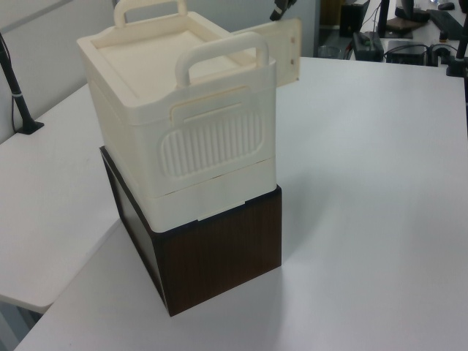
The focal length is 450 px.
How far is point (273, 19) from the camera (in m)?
1.023
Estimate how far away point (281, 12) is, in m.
1.006
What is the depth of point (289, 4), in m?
0.986
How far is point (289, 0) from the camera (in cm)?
97.6
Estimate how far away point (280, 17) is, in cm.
101.3
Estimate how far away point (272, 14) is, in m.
1.012
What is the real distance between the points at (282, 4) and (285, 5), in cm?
0.8
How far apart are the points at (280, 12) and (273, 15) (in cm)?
2.0
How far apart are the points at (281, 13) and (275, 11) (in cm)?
1.4
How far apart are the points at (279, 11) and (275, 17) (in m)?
0.017
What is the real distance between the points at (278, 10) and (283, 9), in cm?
1.0
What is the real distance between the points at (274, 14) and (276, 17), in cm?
0.6
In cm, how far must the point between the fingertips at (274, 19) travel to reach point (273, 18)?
0.7
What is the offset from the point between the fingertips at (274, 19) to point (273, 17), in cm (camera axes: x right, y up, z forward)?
-0.4, -0.1, -1.3
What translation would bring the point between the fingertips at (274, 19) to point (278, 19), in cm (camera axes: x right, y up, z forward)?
0.7, -0.4, -1.1
